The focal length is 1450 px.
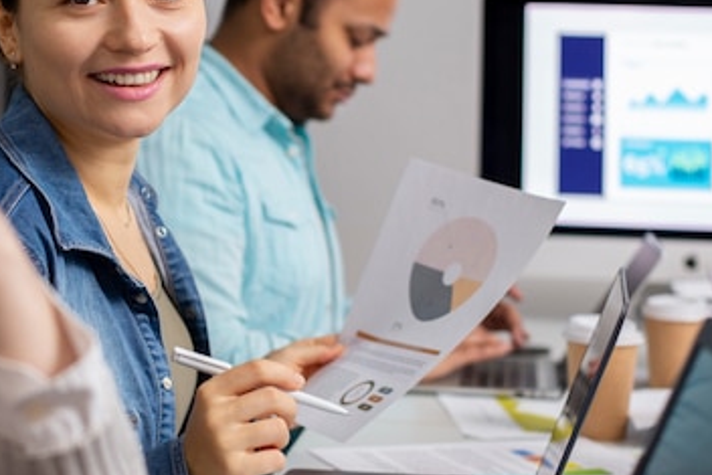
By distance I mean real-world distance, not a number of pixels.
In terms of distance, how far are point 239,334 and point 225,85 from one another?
575 mm

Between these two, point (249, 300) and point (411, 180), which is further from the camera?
point (249, 300)

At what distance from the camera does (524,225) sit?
4.83 feet

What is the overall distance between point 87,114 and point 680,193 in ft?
4.68

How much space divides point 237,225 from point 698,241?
0.87 m

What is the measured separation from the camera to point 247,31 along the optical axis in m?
2.66

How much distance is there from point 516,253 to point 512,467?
0.83 feet

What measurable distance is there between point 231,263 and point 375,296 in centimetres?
56

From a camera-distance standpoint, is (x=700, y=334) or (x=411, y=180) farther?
(x=411, y=180)

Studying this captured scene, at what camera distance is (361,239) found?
134 inches

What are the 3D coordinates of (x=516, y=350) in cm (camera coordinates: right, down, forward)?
(26, 18, 237)

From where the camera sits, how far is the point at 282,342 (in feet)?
7.00

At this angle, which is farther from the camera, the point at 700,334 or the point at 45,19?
the point at 45,19

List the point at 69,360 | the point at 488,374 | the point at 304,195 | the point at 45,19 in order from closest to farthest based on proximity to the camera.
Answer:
1. the point at 69,360
2. the point at 45,19
3. the point at 488,374
4. the point at 304,195

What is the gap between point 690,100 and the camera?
2573mm

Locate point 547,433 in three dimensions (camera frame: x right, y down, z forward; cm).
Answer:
(23, 24, 178)

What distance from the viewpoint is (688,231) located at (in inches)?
102

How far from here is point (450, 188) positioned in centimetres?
158

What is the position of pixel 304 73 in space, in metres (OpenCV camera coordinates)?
(-0.09, -0.30, 2.63)

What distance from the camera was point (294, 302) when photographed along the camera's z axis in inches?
95.1

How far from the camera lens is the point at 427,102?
3.37 metres

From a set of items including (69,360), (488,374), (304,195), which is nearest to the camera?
(69,360)

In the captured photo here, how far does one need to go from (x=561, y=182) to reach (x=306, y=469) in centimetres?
123
